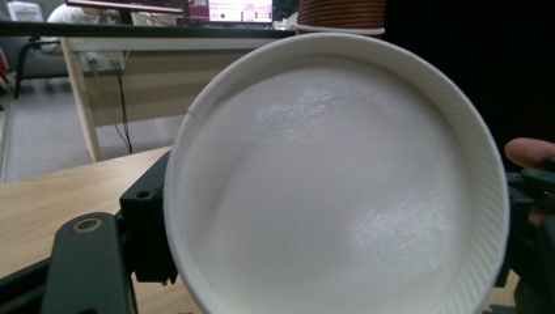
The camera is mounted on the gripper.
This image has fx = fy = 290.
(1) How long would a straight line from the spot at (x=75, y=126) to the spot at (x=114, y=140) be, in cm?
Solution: The segment joining the spot at (x=75, y=126) and the spot at (x=114, y=140) has a length of 63.1 cm.
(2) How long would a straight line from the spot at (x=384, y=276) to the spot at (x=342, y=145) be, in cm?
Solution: The segment joining the spot at (x=384, y=276) and the spot at (x=342, y=145) has a length of 4.0 cm.
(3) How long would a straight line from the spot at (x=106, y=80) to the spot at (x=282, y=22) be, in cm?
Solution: The segment joining the spot at (x=106, y=80) and the spot at (x=282, y=22) has a length of 138.8 cm.
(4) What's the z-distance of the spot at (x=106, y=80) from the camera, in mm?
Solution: Along the camera's viewing axis, the spot at (x=106, y=80) is 1292 mm out.
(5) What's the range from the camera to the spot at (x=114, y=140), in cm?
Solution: From the viewpoint of this photo, the spot at (x=114, y=140) is 178.6 cm away.
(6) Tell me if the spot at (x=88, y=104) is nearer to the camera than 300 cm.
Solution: yes
